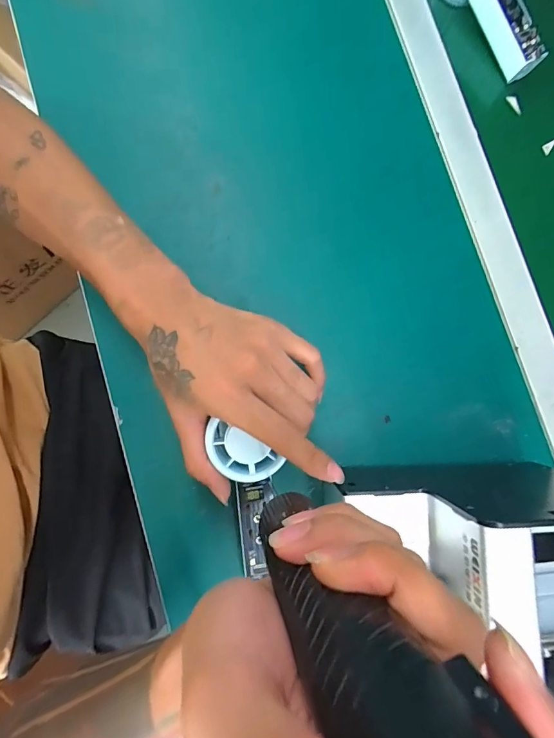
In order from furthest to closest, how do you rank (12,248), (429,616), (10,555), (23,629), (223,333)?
1. (12,248)
2. (23,629)
3. (10,555)
4. (223,333)
5. (429,616)

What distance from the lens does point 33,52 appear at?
93.7 cm

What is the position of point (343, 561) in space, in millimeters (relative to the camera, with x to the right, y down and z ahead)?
(22, 62, 133)

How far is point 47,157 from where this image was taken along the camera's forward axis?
0.272 meters

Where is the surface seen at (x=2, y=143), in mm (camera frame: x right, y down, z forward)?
(-192, -159, 266)

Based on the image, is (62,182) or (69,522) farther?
(69,522)

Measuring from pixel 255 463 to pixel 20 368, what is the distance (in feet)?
1.081

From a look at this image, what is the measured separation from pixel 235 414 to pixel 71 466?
14.34 inches

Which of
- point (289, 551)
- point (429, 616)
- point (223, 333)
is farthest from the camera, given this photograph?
point (223, 333)

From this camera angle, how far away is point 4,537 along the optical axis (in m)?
0.338

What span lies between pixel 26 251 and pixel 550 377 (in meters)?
0.897

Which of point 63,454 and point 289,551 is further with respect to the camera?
point 63,454

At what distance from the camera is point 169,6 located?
0.497 metres

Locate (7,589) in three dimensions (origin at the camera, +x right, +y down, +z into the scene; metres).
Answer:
(-0.207, 0.167, 0.326)

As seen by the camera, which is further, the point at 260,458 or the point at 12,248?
the point at 12,248

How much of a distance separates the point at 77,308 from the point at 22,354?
0.657m

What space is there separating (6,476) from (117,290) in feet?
0.740

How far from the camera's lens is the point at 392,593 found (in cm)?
12.8

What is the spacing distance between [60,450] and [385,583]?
1.610 feet

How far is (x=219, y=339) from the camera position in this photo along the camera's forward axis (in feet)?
0.851

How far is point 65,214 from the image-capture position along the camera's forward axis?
0.891ft

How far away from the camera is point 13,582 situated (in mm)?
333

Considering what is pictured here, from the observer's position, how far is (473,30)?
0.359 m
